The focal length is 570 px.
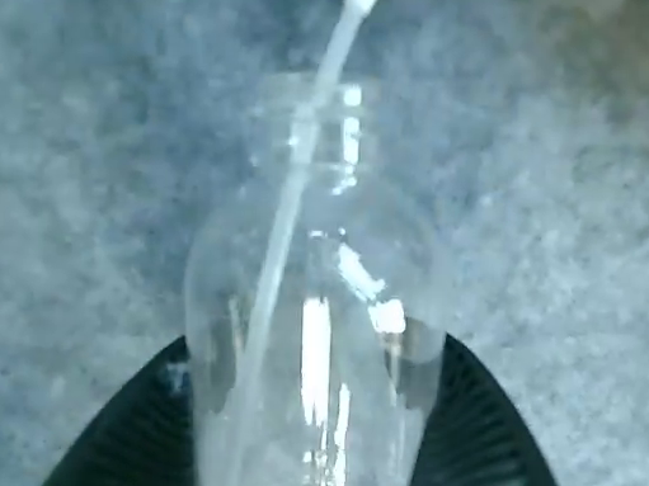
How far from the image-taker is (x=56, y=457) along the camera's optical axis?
0.128 m

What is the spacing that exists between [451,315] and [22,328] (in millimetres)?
90

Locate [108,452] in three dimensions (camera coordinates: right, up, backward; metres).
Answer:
(-0.031, -0.030, -0.083)

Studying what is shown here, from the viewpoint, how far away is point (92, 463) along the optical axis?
0.080 m

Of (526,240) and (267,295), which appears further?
(526,240)

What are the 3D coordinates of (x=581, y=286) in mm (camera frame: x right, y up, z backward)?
(58, -10, -129)

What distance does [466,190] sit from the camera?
119mm

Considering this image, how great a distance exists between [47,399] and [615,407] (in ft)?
0.430

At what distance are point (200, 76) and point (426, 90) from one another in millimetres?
43

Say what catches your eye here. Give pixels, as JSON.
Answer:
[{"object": "clear bottle", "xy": [313, 302]}]

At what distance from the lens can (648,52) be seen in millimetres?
114

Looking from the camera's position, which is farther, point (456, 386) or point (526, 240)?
point (526, 240)

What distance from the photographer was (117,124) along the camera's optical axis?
10.7 cm

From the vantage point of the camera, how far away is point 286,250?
10.0 cm

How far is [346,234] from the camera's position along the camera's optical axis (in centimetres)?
10.0

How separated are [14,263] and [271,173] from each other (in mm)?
54

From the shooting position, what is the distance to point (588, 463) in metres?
0.145
